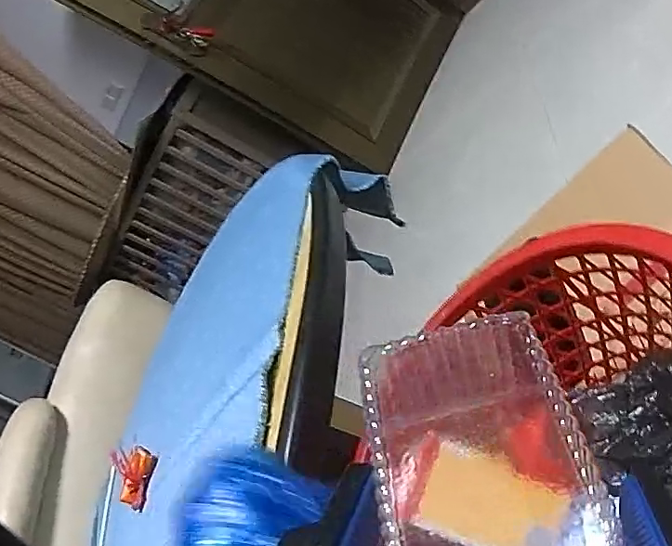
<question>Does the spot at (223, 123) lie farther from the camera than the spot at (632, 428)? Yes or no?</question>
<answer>yes</answer>
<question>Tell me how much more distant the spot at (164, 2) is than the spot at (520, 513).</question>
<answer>approx. 1755 millimeters</answer>
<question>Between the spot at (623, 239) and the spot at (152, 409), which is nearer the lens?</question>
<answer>the spot at (623, 239)</answer>
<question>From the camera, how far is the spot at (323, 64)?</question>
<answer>approx. 2094 millimeters</answer>
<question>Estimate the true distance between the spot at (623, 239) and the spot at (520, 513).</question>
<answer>approx. 155 millimeters</answer>
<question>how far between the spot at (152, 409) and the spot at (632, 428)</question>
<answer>approx. 717 millimeters</answer>
